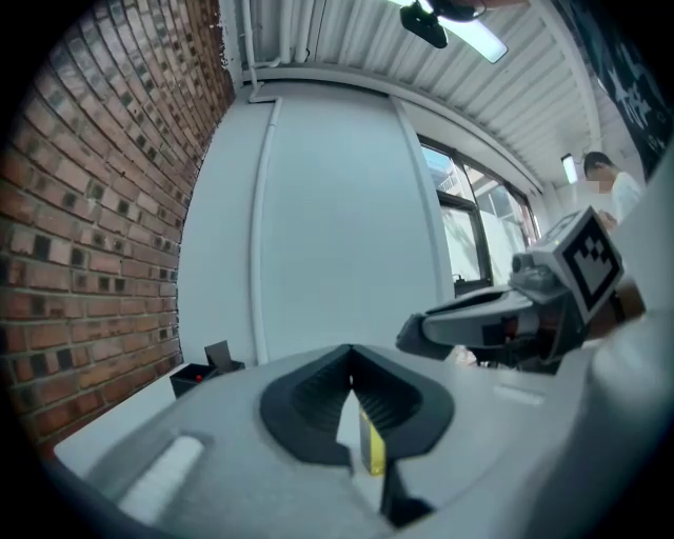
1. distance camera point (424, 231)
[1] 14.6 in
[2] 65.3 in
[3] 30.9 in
3
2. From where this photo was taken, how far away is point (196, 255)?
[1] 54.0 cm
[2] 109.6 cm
1
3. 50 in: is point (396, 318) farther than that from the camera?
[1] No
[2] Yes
1
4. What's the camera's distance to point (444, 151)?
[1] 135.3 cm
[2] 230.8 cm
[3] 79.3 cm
1
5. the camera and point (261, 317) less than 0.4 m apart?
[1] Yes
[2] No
2
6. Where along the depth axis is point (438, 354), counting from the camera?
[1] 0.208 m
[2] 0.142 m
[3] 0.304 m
2
